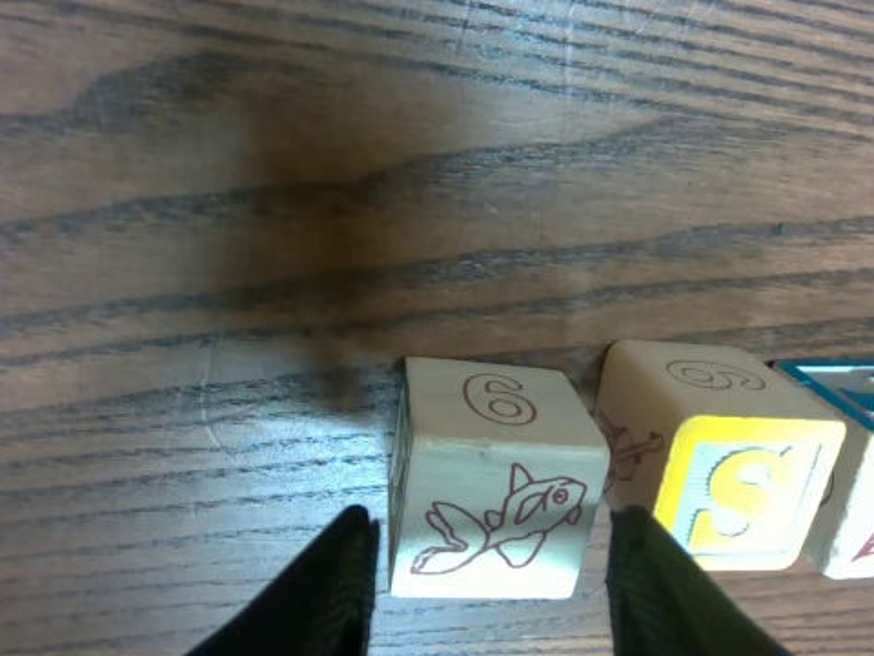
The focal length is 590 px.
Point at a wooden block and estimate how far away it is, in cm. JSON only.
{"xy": [503, 456], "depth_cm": 8.5}
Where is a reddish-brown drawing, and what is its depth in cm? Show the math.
Position in the image: (543, 502)
Opposite edges: (410, 568), (583, 483)
Span in pixels = √((583 - 410)² + (568 - 483)²) = 193 px
Real span ≈ 2.9 cm
Depth = focal length × real span / span in pixels = 590 × 2.9 / 193 = 8.9 cm
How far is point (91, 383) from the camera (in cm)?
10.2
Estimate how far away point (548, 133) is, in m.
0.099
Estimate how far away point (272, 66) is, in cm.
8.9
